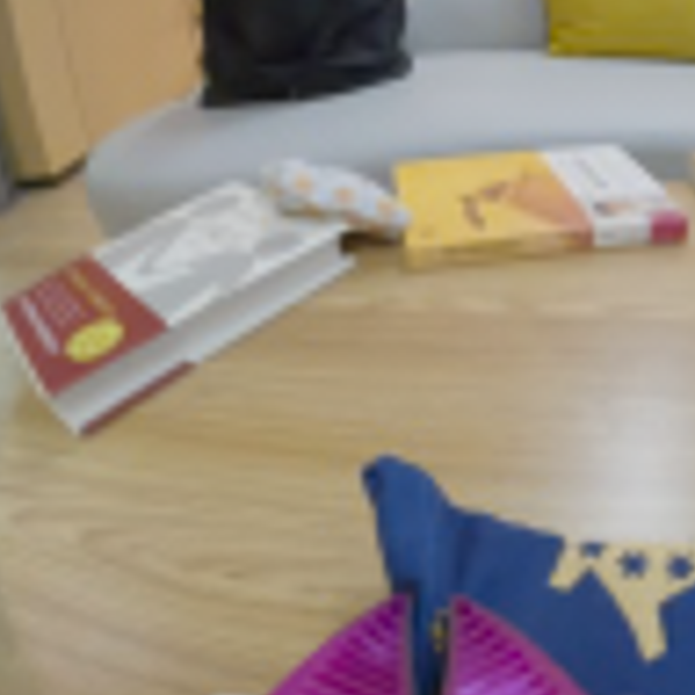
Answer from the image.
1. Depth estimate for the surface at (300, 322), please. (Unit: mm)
I'd estimate 392 mm.
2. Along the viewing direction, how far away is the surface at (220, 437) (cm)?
31.8 cm or so.
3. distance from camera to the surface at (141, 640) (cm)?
Its depth is about 22.8 cm.
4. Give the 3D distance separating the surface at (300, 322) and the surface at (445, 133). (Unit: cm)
Best guess: 52.5 cm.
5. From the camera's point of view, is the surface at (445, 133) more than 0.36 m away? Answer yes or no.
yes
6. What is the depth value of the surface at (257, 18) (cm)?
The camera is 92.1 cm from the surface at (257, 18).
